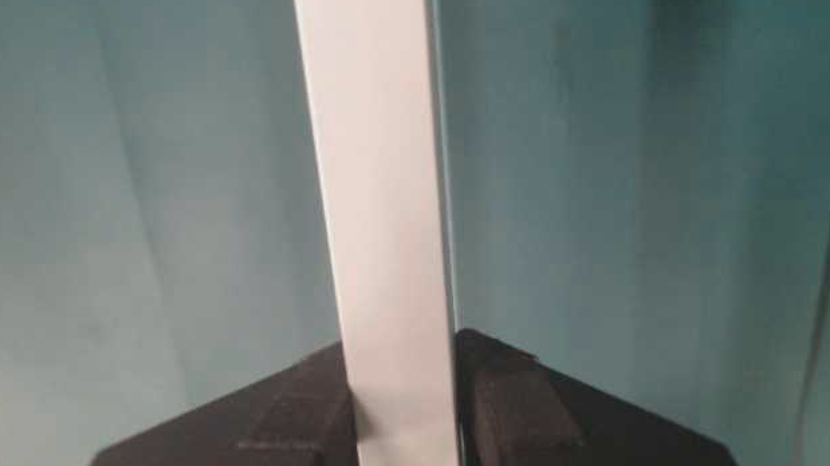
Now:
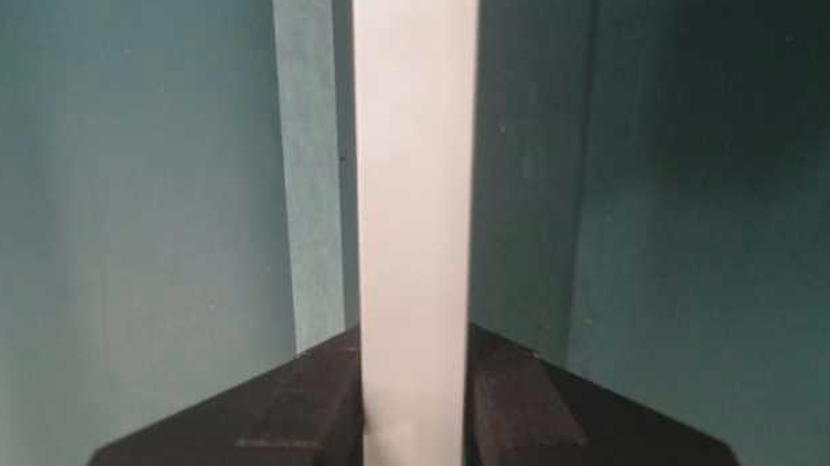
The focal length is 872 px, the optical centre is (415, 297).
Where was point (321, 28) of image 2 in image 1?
out of view
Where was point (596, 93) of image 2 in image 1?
out of view
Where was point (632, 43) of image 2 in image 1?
out of view
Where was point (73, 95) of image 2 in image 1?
out of view
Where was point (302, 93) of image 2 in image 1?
out of view
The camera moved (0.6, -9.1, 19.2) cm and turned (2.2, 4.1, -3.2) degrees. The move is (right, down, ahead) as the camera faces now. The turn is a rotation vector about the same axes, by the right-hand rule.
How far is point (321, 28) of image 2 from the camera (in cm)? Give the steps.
In image 1: out of view, so can't triangulate
Depth by eye ≈ 18.0 cm
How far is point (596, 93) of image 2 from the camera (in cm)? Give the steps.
In image 1: out of view, so can't triangulate
Depth by eye ≈ 18.0 cm
